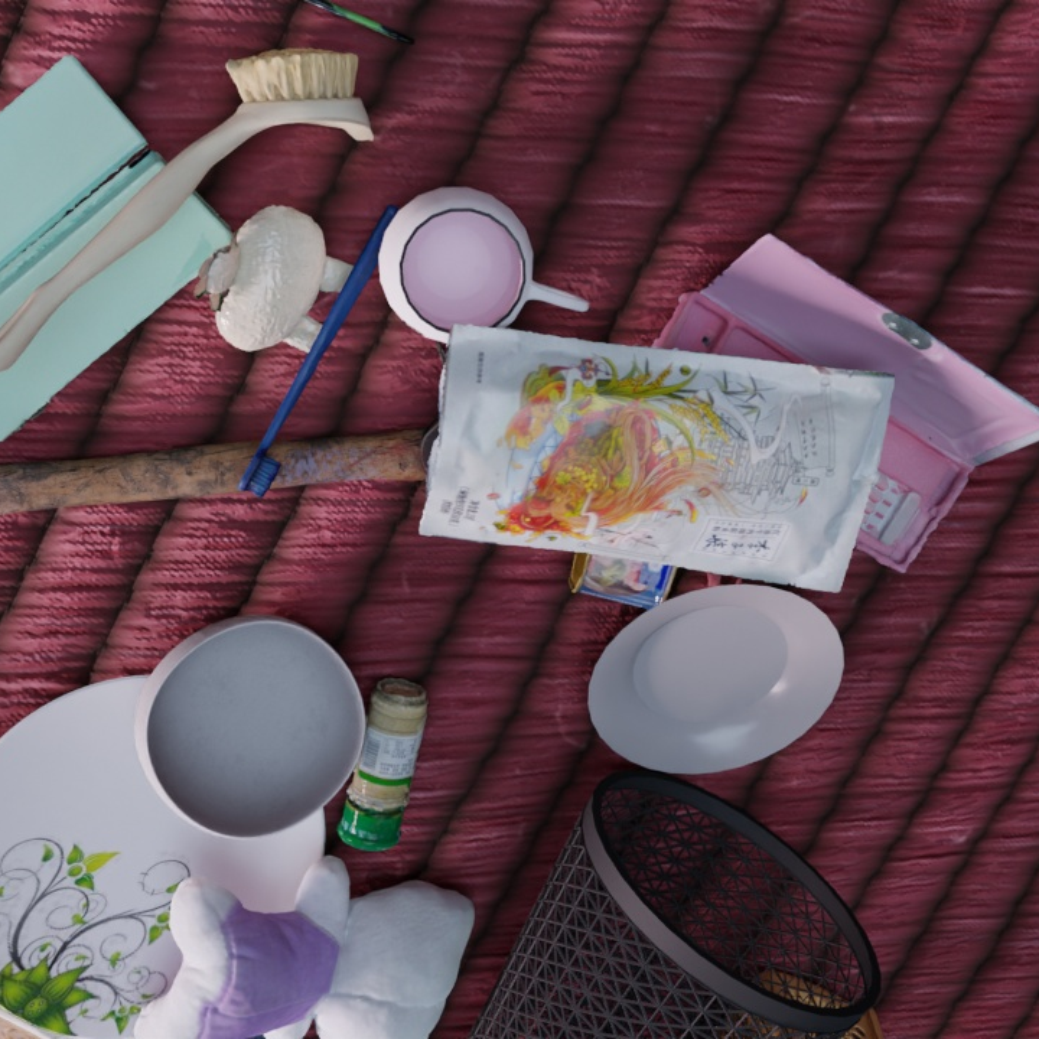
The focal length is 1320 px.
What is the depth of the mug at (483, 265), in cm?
77.6
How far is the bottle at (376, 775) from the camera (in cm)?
86.6
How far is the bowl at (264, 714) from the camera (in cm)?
81.8
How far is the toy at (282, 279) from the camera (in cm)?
76.2
